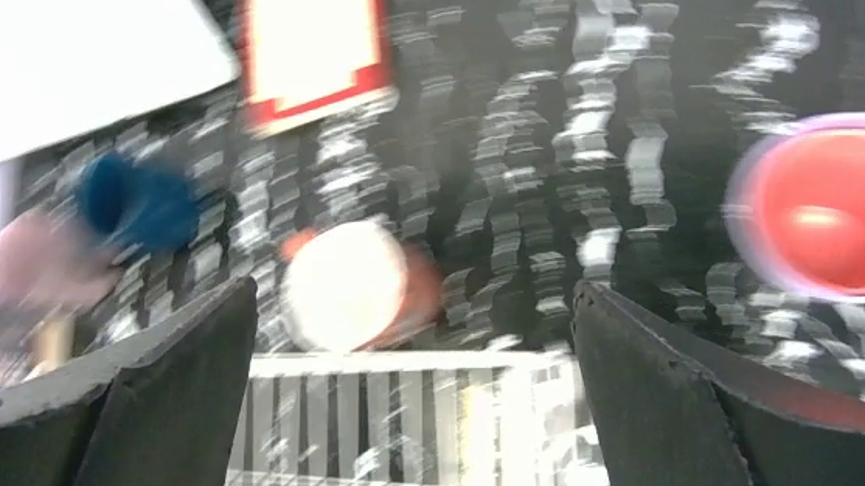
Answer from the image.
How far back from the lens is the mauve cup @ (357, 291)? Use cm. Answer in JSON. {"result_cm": 42.2}
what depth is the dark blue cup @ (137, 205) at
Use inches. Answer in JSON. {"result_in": 23.4}
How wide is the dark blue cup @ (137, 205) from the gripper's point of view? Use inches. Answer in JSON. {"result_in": 4.4}
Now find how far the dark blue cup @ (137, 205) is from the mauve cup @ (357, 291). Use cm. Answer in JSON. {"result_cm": 29.7}
